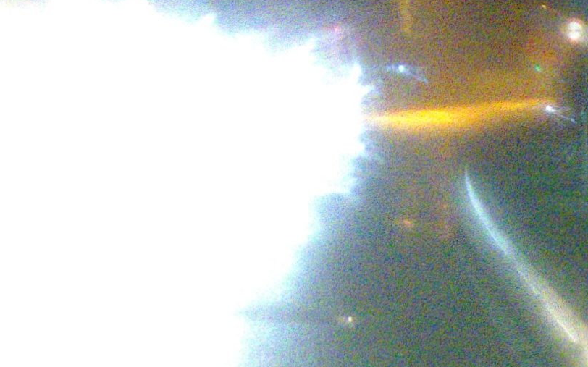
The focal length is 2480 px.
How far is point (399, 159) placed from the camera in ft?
85.1

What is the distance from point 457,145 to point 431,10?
1.42 m

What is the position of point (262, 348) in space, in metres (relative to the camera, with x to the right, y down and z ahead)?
(-0.17, 0.90, 13.61)

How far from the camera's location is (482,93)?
84.6 ft

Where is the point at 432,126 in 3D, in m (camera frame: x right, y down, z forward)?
(1.44, -0.59, 25.86)

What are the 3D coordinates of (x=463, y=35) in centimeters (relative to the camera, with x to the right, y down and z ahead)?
(175, -152, 2570)

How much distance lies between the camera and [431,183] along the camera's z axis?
25.8m

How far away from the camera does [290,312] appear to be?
622 inches

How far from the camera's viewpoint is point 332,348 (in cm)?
1367

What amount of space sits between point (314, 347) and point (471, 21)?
40.9ft

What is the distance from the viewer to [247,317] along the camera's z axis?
49.2ft

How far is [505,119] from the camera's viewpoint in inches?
1017

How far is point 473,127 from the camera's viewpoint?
84.9 ft

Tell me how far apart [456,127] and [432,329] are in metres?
11.4

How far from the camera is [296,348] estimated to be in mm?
13788
